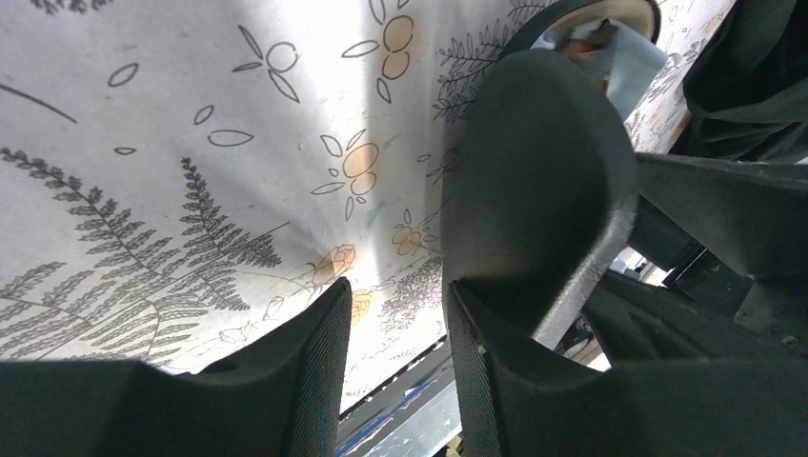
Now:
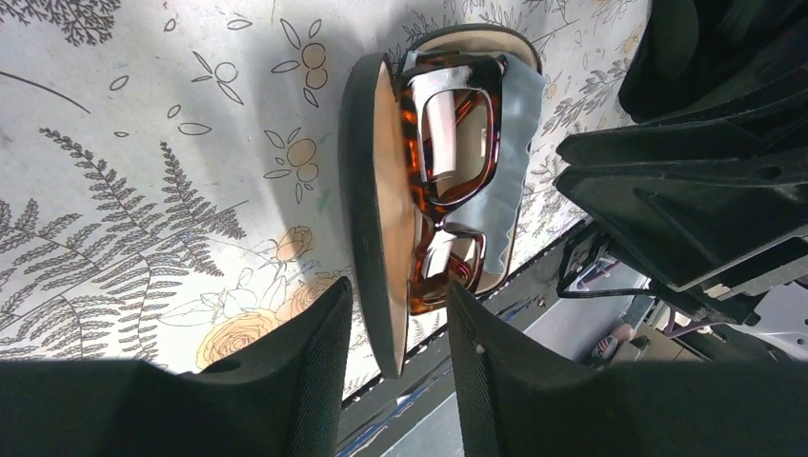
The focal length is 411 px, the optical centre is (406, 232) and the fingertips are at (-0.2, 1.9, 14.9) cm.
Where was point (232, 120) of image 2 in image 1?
[281, 124]
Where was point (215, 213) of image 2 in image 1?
[247, 241]
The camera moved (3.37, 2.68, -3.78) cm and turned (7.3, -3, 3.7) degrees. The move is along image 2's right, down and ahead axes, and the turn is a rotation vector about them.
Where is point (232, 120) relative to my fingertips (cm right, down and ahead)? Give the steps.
Same point in image 1: (281, 124)
Lens distortion: small
With the camera's turn undone = (281, 124) rotated by (-7.3, 3, -3.7) degrees = (302, 187)
Shift in x = 302 − 232 = 70 px
Pixels from centre = 302 − 406 = -104 px
Depth = (focal length × move right − pixels from centre × move ahead) / shift = (411 × 3.37 − (-104) × (-3.78)) / 70 = (1385.07 − 393.12) / 70 = 991.95 / 70 = 14.2 cm
Right of the camera = (x − centre x) × depth / focal length = (232 − 406) × 14.2 / 411 = -6.0 cm
Down from the camera = (y − centre y) × depth / focal length = (120 − 232) × 14.2 / 411 = -3.9 cm
Offset = (right, down, depth) − fingertips = (-6.0, -3.9, 14.2) − (-0.2, 1.9, 14.9) = (-5.8, -5.8, -0.7) cm
Is that point where the fingertips would close? no
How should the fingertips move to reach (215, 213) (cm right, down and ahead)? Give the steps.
Same point in image 1: (247, 241)
Lens distortion: small
With the camera's turn undone = (247, 241) rotated by (-7.3, 3, -3.7) degrees = (272, 303)
Shift in y = 303 − 213 = 90 px
Pixels from centre = 303 − 232 = 71 px
Depth = (focal length × move down − pixels from centre × move ahead) / shift = (411 × 2.68 − 71 × (-3.78)) / 90 = (1101.48 − (-268.38)) / 90 = 1369.86 / 90 = 15.2 cm
Right of the camera = (x − centre x) × depth / focal length = (215 − 406) × 15.2 / 411 = -7.1 cm
Down from the camera = (y − centre y) × depth / focal length = (213 − 232) × 15.2 / 411 = -0.7 cm
Offset = (right, down, depth) − fingertips = (-7.1, -0.7, 15.2) − (-0.2, 1.9, 14.9) = (-6.9, -2.6, 0.3) cm
Is that point where the fingertips would close? no
